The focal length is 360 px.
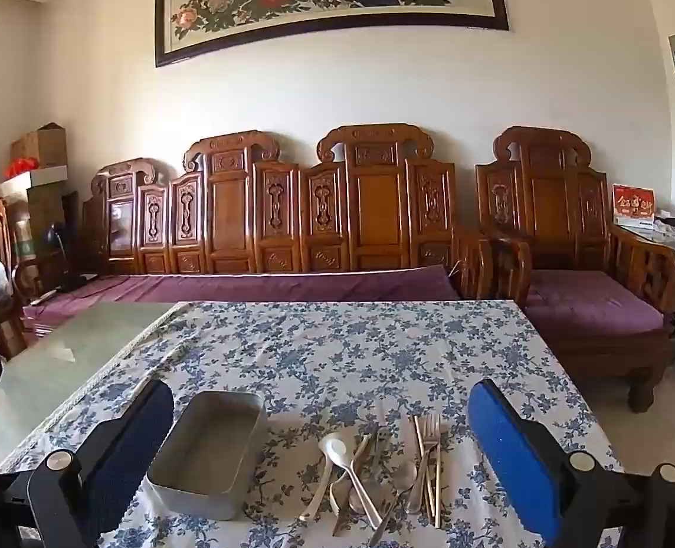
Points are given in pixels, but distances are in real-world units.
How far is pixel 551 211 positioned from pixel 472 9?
102.9cm

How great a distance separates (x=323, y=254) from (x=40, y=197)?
1.722 meters

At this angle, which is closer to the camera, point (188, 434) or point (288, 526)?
point (288, 526)

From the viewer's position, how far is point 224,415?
55.1cm

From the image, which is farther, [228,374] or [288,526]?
[228,374]

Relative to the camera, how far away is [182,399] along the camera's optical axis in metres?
0.601

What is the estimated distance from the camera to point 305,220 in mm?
1644

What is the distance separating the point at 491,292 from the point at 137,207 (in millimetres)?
1803

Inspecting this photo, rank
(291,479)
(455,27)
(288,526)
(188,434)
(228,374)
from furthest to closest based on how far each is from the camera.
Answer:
(455,27)
(228,374)
(188,434)
(291,479)
(288,526)

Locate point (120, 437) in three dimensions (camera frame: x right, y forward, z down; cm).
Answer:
(-5.5, 7.3, 4.1)

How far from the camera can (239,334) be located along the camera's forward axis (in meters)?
0.847

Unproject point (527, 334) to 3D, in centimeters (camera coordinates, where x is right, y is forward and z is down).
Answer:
(44.0, 75.2, 13.7)

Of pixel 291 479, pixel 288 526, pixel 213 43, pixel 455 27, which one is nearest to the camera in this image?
pixel 288 526

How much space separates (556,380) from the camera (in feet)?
1.898

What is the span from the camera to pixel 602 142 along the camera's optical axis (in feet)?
4.518

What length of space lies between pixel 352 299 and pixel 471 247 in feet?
1.487

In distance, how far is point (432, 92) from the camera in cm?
148.5

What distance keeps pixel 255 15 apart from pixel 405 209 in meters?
1.228

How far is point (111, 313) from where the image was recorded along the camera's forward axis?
39.39 inches

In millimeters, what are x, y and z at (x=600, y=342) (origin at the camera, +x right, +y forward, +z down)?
(858, 940, 214)

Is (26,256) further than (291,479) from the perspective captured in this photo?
Yes

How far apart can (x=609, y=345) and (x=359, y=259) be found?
43.14 inches

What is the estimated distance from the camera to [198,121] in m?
1.670
